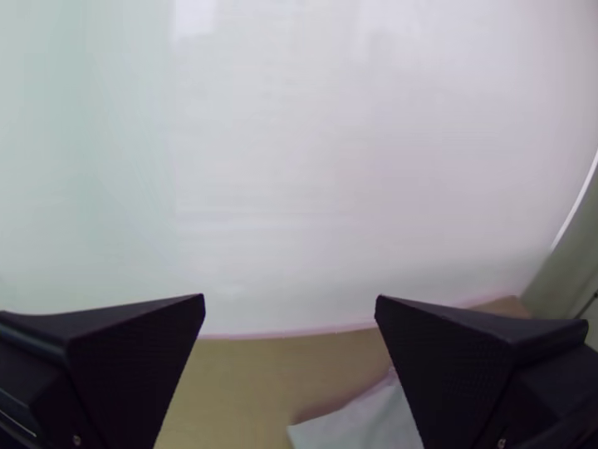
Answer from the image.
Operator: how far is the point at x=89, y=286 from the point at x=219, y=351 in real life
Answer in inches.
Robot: 11.0 in
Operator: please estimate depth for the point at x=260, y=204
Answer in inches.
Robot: 15.7 in
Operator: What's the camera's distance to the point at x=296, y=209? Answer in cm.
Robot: 41.7 cm
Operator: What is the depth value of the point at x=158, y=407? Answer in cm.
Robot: 6.2 cm
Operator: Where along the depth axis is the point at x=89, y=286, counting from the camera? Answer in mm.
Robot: 403 mm
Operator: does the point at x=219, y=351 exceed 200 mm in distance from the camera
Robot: yes
